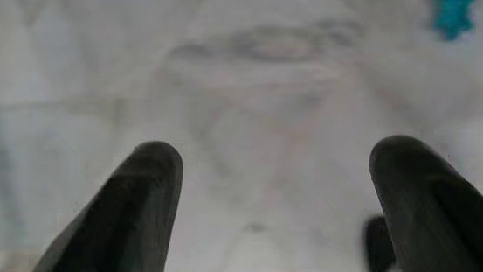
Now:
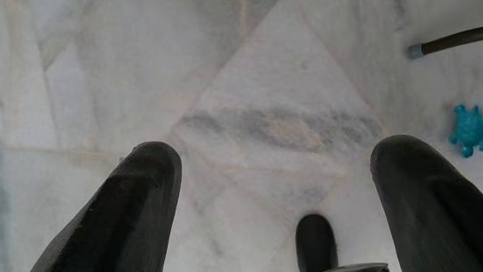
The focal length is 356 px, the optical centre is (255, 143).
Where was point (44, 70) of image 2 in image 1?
[29, 27]
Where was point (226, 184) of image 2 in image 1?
[223, 105]
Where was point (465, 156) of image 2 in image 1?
[451, 40]
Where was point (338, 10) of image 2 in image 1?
out of view
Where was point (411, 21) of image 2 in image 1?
out of view
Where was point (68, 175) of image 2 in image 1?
[66, 123]
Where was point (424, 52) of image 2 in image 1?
out of view
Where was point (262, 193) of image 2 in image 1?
[259, 108]
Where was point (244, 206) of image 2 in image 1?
[243, 124]
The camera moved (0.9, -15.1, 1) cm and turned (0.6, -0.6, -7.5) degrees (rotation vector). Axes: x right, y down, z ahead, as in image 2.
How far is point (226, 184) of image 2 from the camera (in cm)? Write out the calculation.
Same point in image 1: (223, 105)
Lens distortion: small
Corrected for the turn = (223, 105) rotated by (-0.6, 0.6, 7.5) degrees = (232, 105)
Parallax in y = 105 - 184 = -79 px
Pixels from centre = 105 - 143 = -38 px
Depth = (focal length * move down - pixels from centre * move ahead) / parallax = (356 * (-15.1) - (-38) * 1) / (-79) = (-5375.6 - (-38)) / (-79) = -5337.6 / (-79) = 67.6 cm
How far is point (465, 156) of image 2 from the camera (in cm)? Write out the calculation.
Same point in image 1: (451, 40)
Lens distortion: small
Corrected for the turn = (451, 40) rotated by (-0.6, 0.6, 7.5) degrees = (467, 70)
Parallax in y = 70 - 156 = -86 px
Pixels from centre = 70 - 143 = -73 px
Depth = (focal length * move down - pixels from centre * move ahead) / parallax = (356 * (-15.1) - (-73) * 1) / (-86) = (-5375.6 - (-73)) / (-86) = -5302.6 / (-86) = 61.7 cm
